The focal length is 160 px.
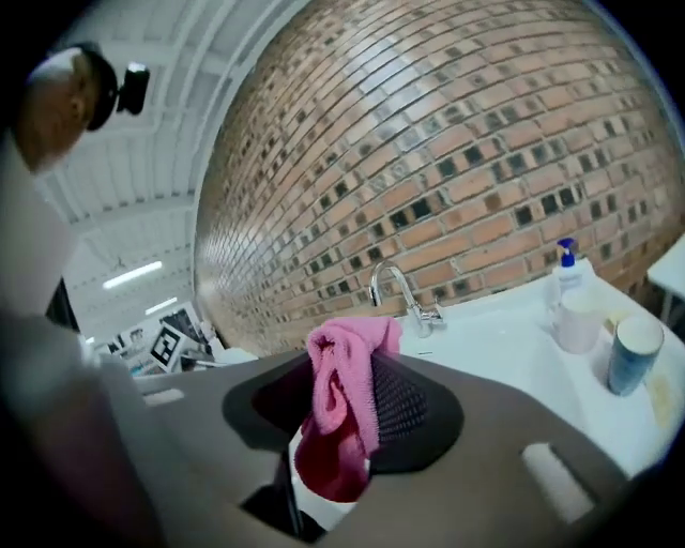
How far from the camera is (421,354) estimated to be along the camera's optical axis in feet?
1.29

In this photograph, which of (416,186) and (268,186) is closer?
(416,186)

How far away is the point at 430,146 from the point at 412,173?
8.9 centimetres

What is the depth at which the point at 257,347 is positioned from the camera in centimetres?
162.4

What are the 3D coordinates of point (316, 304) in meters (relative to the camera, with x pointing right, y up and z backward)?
(-0.135, -0.161, -0.760)

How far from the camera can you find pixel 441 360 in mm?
345

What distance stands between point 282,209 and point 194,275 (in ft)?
13.18

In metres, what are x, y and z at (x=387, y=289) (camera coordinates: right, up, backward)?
(0.147, -0.062, -0.530)

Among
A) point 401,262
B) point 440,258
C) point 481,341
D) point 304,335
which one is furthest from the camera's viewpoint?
point 304,335

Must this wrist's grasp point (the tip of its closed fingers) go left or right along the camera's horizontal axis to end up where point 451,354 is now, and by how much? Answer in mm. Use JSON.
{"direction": "right", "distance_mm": 275}

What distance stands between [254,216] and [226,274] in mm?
965

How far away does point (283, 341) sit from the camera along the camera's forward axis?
3.727 ft

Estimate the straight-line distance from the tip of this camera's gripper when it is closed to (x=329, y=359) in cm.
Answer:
1.4

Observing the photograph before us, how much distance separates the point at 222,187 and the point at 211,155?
44.4 cm

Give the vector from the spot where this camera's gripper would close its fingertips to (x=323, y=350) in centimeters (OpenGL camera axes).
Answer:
(-0.6, 0.2, 1.0)

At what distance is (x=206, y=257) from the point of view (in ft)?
5.99

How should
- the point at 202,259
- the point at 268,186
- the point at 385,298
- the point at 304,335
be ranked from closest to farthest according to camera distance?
1. the point at 385,298
2. the point at 268,186
3. the point at 304,335
4. the point at 202,259

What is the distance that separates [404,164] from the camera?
0.38 metres

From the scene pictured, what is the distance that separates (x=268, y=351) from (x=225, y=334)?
2.10 metres

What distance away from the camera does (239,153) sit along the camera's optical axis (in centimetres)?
76.0

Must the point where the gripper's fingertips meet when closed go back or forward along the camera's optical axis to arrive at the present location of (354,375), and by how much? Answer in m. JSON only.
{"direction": "back", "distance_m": 0.019}

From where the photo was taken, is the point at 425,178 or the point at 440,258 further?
the point at 440,258

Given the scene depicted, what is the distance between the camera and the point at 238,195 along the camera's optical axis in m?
0.88

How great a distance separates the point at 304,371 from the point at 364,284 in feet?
1.64

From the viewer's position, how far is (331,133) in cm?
45.1

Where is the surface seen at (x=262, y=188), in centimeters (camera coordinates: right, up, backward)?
(-41.7, 42.0, -72.3)
